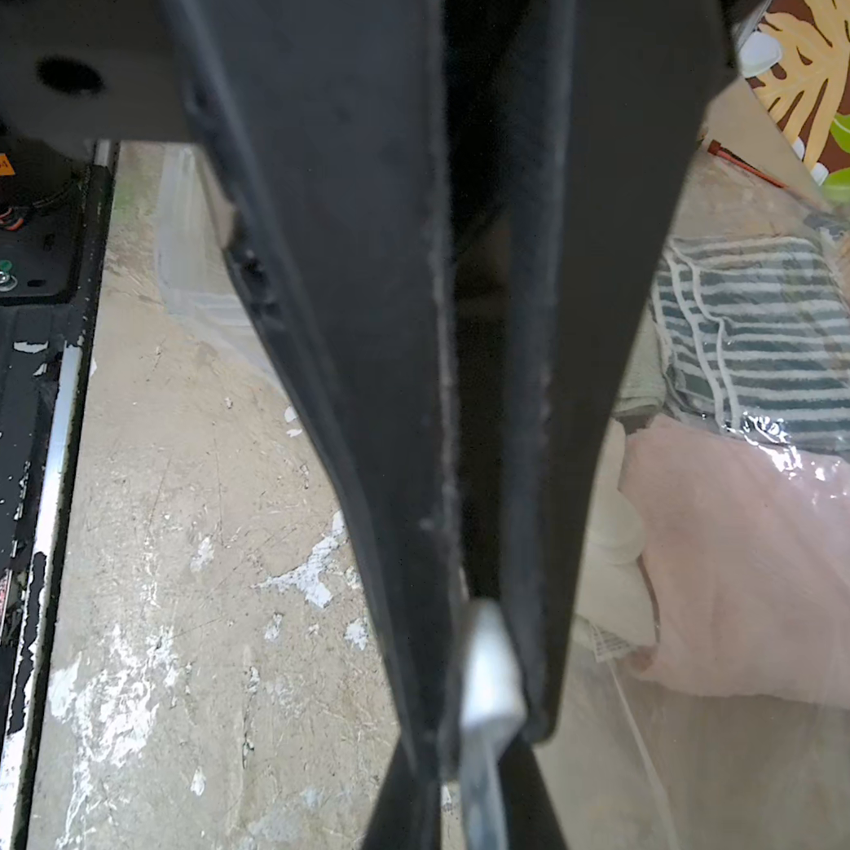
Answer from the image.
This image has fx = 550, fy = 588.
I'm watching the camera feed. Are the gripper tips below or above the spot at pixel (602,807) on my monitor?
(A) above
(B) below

(A)

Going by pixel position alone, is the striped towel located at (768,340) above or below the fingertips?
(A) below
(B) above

(B)

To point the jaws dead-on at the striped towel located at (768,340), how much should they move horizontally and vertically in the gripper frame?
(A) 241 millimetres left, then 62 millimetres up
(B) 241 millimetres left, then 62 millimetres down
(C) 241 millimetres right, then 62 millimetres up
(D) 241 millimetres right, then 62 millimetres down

(D)

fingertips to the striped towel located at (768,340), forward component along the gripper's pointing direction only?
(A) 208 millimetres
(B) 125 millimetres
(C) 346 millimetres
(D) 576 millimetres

(C)

